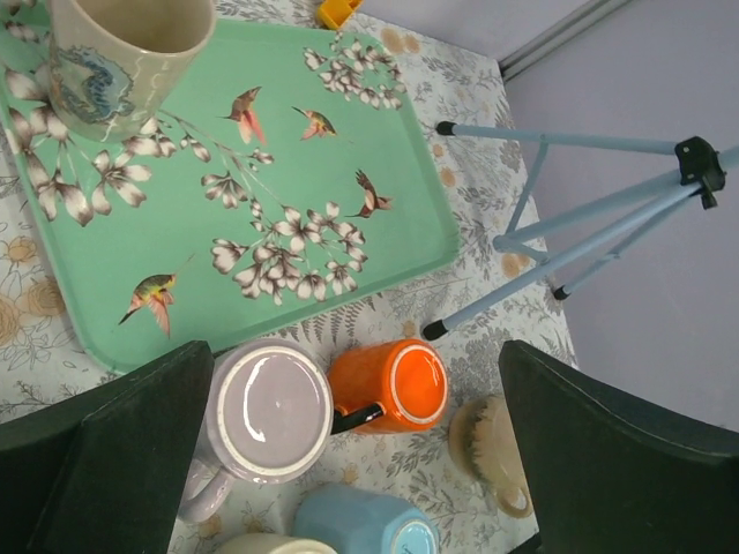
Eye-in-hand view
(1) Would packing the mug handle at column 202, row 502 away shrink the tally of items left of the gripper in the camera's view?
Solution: Yes.
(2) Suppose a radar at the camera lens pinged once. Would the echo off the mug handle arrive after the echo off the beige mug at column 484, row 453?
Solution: No.
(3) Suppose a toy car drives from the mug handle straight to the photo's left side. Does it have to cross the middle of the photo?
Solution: No.
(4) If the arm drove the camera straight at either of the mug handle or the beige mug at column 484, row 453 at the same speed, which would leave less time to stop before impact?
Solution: The mug handle.
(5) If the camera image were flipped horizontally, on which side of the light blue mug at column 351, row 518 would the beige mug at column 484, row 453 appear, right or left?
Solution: Left.
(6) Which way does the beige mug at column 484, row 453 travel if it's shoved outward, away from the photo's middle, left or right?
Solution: Right.
